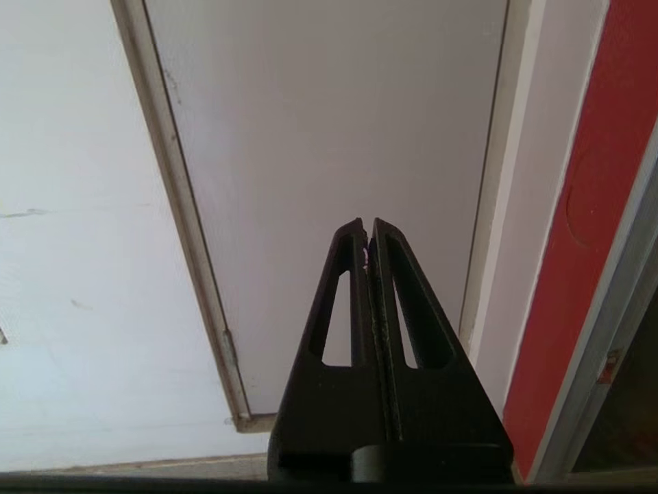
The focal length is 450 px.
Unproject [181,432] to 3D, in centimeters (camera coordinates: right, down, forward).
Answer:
(-39.7, 50.0, 119.4)

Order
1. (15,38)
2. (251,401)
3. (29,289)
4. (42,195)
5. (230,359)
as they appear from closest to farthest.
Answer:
(15,38)
(42,195)
(29,289)
(230,359)
(251,401)

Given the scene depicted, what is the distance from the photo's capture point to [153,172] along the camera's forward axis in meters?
0.775

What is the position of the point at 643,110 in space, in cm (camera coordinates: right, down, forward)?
(40.1, -17.4, 56.8)

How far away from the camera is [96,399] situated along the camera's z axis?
112.0cm

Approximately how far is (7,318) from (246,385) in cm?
55.3

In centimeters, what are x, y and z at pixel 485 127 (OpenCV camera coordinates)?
(26.7, -20.2, 76.1)

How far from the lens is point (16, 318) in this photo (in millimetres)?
968

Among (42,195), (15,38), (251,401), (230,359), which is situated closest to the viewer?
(15,38)

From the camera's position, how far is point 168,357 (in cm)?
103.3

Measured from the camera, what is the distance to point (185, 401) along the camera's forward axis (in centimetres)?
111.8

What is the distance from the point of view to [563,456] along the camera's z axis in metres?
0.927

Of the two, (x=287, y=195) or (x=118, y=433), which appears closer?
(x=287, y=195)

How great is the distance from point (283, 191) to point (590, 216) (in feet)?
1.678

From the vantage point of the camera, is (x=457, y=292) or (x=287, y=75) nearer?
(x=287, y=75)

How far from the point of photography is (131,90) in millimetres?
699

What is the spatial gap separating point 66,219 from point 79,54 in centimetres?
30.7

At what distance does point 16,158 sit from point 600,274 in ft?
3.189

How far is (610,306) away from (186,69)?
0.756m

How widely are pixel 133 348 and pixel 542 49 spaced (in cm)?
98.9

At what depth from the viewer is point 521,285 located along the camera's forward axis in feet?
2.942

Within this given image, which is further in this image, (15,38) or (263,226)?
(263,226)

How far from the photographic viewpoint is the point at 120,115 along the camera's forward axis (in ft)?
2.365
